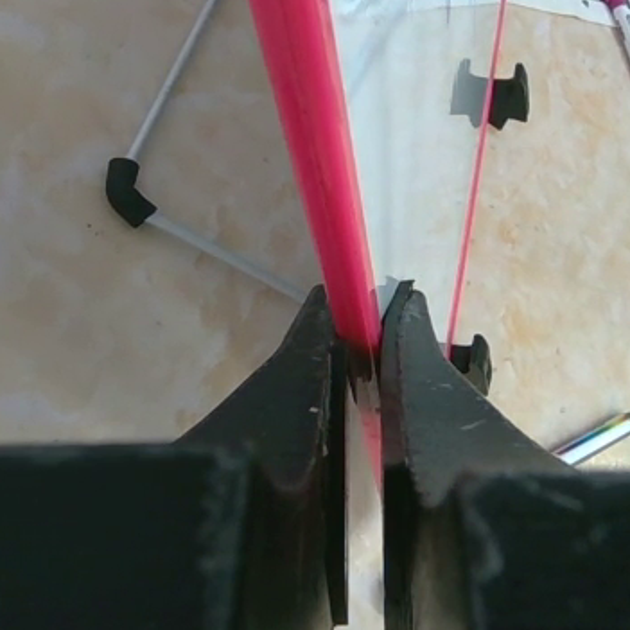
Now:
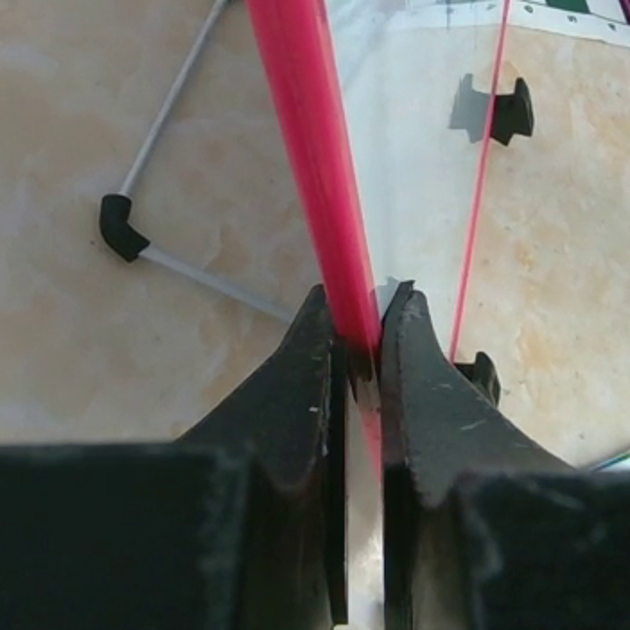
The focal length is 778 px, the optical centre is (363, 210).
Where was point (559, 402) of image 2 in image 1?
[541, 378]
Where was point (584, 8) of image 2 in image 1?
out of view
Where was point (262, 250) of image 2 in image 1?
[259, 231]
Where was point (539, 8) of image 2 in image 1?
out of view
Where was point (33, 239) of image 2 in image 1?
[28, 223]
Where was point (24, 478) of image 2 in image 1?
on the gripper
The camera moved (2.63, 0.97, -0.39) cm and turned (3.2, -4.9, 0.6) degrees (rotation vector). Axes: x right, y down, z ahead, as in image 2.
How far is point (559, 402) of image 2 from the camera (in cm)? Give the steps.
In image 1: (541, 378)
Lens distortion: small
Corrected for the turn = (541, 378) rotated by (-3.2, 4.9, -0.6) degrees = (618, 426)
Shift in x = 618 - 559 = 59 px
Pixels from centre = 618 - 363 = 255 px
Depth = (focal length * move right - pixels from centre * move ahead) / shift = (778 * 2.63 - 255 * (-0.39)) / 59 = (2046.14 - (-99.45)) / 59 = 2145.59 / 59 = 36.4 cm
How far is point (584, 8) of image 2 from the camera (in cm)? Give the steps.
In image 1: out of view, so can't triangulate
Depth by eye ≈ 50.3 cm
